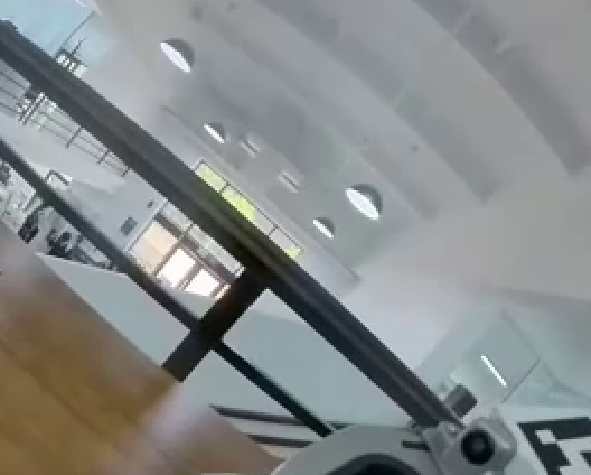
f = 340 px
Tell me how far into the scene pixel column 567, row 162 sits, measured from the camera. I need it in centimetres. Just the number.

291.8

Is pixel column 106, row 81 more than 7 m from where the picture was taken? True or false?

False.

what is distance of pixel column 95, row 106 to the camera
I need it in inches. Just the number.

25.1

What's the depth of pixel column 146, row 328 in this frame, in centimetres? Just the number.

195.9

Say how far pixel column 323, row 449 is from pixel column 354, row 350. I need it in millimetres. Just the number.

513

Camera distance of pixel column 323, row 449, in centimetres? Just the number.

14.0

